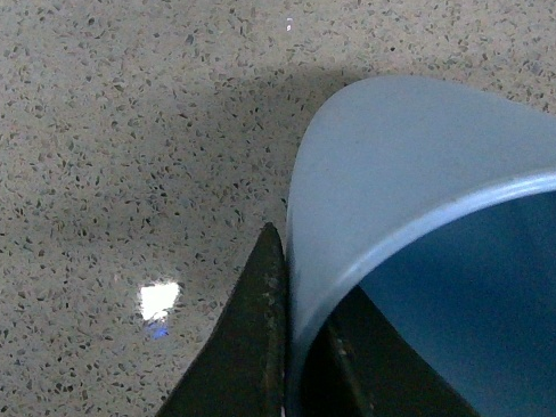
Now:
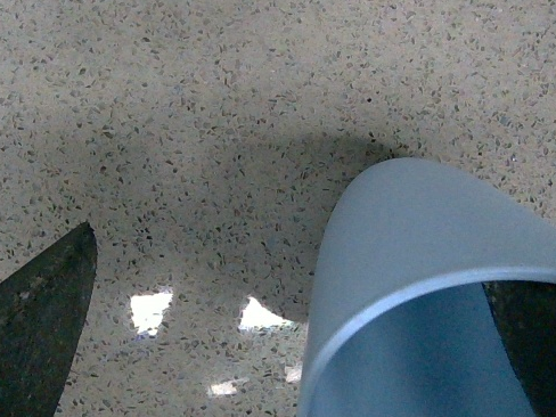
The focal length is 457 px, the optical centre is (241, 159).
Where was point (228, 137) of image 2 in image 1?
[244, 89]
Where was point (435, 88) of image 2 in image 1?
[462, 36]
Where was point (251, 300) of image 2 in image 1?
hidden
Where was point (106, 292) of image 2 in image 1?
[119, 252]
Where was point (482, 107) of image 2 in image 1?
[512, 56]
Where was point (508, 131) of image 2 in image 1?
[540, 81]
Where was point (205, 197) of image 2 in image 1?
[222, 152]
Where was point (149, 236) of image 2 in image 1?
[164, 193]
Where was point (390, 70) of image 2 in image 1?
[414, 17]
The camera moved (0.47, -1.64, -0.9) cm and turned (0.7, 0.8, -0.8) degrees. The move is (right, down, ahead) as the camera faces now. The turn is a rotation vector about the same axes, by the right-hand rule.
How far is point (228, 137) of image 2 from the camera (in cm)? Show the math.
Match in image 1: (244, 89)
Lens distortion: small
Corrected for the turn = (244, 89) rotated by (-0.7, -0.8, 0.8) degrees = (239, 95)
Disparity in y = 95 − 137 = -42 px
Pixels from centre = 95 − 159 = -64 px
Depth = (focal length × move down − pixels from centre × move ahead) ÷ disparity = (457 × (-1.64) − (-64) × (-0.9)) ÷ (-42) = (-749.48 − 57.6) ÷ (-42) = -807.08 ÷ (-42) = 19.2 cm
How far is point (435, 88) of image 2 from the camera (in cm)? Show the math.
Match in image 1: (462, 36)
Lens distortion: small
Corrected for the turn = (462, 36) rotated by (-0.7, -0.8, 0.8) degrees = (455, 46)
Disparity in y = 46 − 88 = -42 px
Pixels from centre = 46 − 159 = -113 px
Depth = (focal length × move down − pixels from centre × move ahead) ÷ disparity = (457 × (-1.64) − (-113) × (-0.9)) ÷ (-42) = (-749.48 − 101.7) ÷ (-42) = -851.18 ÷ (-42) = 20.3 cm
